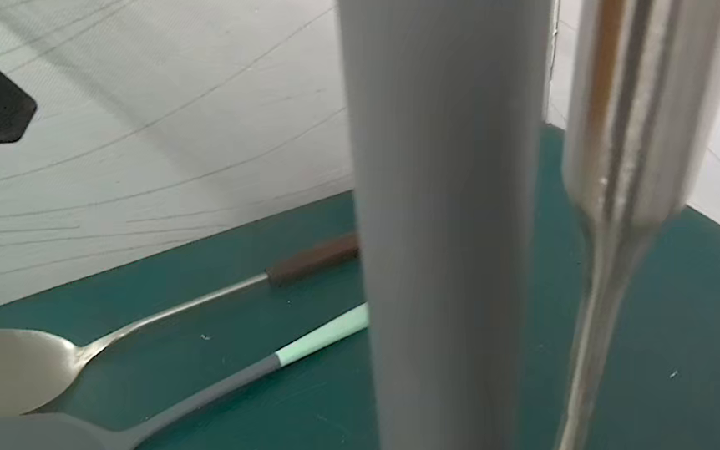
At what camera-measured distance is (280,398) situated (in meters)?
0.432

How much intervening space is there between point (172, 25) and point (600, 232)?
0.511m

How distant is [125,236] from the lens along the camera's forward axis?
59.3 cm

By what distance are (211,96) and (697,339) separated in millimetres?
484

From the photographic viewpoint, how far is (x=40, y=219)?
553 millimetres

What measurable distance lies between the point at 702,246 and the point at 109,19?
58.9 centimetres

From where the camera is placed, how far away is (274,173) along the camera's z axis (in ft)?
2.061

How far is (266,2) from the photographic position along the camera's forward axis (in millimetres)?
547

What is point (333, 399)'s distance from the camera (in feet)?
1.404

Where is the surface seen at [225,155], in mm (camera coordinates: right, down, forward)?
(-135, -69, 598)

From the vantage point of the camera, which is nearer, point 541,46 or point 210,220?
point 541,46

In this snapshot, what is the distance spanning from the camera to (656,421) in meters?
0.387

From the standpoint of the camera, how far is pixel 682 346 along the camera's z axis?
1.436 ft

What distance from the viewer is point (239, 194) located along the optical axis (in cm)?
62.3

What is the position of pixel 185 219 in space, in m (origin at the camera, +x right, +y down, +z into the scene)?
(-0.178, -0.007, 0.610)

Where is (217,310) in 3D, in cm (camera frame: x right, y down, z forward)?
(-12.1, 6.9, 51.3)

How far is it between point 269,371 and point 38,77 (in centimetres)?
30.7

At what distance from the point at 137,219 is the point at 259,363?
228 mm

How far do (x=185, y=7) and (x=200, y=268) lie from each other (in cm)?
22.7
